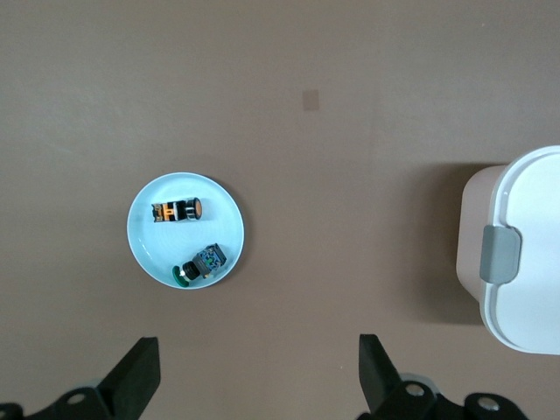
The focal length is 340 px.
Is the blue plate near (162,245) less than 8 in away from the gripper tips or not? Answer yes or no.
No

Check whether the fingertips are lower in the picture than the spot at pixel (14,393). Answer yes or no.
No

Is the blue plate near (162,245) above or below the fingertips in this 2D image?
Above

